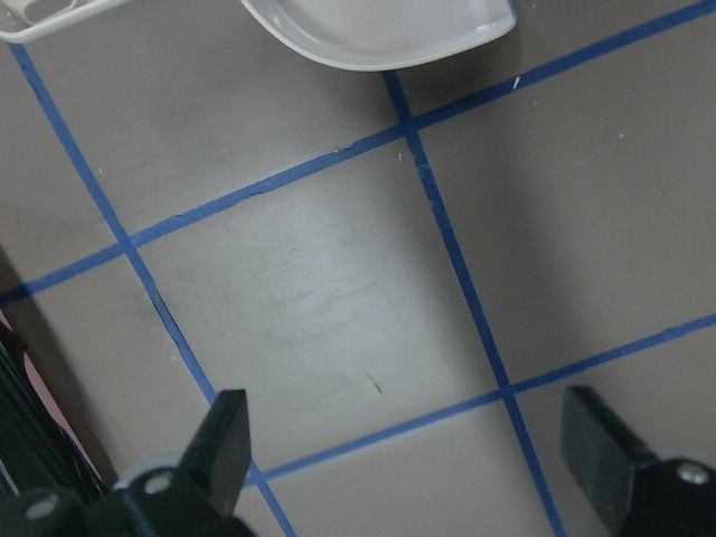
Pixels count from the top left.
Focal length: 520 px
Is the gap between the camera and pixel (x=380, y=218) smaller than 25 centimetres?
Nope.
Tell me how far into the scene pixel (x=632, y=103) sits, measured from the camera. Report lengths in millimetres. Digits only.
376
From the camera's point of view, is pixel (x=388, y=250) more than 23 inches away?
Nope.
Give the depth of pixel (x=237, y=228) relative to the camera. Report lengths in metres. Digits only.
0.407
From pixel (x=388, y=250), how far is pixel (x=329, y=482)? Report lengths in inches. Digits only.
9.0
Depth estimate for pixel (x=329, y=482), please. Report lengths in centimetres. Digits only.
48.0
